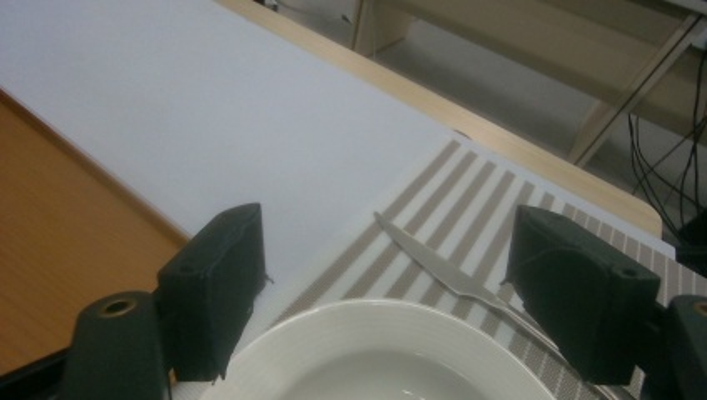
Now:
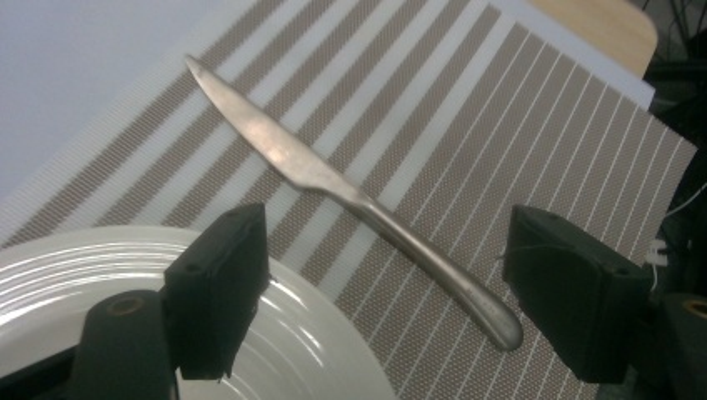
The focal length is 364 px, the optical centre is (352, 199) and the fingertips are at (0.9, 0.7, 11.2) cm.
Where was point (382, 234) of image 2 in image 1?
[518, 329]
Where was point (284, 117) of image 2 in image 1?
[438, 250]
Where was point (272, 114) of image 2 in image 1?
[431, 247]
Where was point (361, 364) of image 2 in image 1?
out of view
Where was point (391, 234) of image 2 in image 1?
[524, 330]
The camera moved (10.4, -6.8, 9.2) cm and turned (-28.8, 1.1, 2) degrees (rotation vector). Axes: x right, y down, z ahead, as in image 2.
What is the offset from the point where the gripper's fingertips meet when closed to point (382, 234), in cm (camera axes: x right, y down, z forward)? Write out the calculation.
In image 1: (518, 329)
Lens distortion: small
With the camera's turn undone = (518, 329) rotated by (28.8, -1.1, -2) degrees = (504, 135)
Disparity in x = 504 - 382 = 122 px
Pixels from centre = 504 - 352 = 152 px
Depth = (focal length * move right - pixels from centre * move ahead) / disparity = (364 * 10.4 - 152 * 9.2) / 122 = (3785.6 - 1398.4) / 122 = 2387.2 / 122 = 19.6 cm
Right of the camera = (x - centre x) * depth / focal length = (382 - 352) * 19.6 / 364 = 1.6 cm
Down from the camera = (y - centre y) * depth / focal length = (234 - 199) * 19.6 / 364 = 1.9 cm
Offset = (right, down, depth) - fingertips = (1.6, 1.9, 19.6) - (0.9, 0.7, 11.2) = (0.7, 1.2, 8.4) cm
If I closed now, would that point be between the fingertips? no
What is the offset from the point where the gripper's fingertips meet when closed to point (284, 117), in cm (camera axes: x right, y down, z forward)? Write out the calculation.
In image 1: (438, 250)
Lens distortion: small
With the camera's turn undone = (438, 250) rotated by (28.8, -1.1, -2) degrees = (434, 58)
Disparity in x = 434 - 284 = 150 px
Pixels from centre = 434 - 352 = 82 px
Depth = (focal length * move right - pixels from centre * move ahead) / disparity = (364 * 10.4 - 82 * 9.2) / 150 = (3785.6 - 754.4) / 150 = 3031.2 / 150 = 20.2 cm
Right of the camera = (x - centre x) * depth / focal length = (284 - 352) * 20.2 / 364 = -3.8 cm
Down from the camera = (y - centre y) * depth / focal length = (117 - 199) * 20.2 / 364 = -4.6 cm
Offset = (right, down, depth) - fingertips = (-3.8, -4.6, 20.2) - (0.9, 0.7, 11.2) = (-4.7, -5.3, 9.0) cm
If I closed now, would that point be between the fingertips? no
